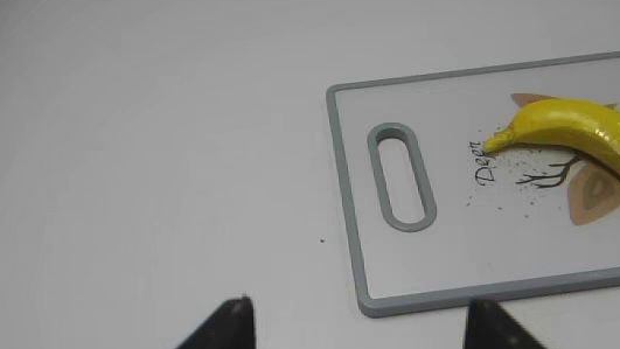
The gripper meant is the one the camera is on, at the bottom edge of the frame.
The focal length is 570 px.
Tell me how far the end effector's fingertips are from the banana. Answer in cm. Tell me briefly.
Roughly 36.1 centimeters.
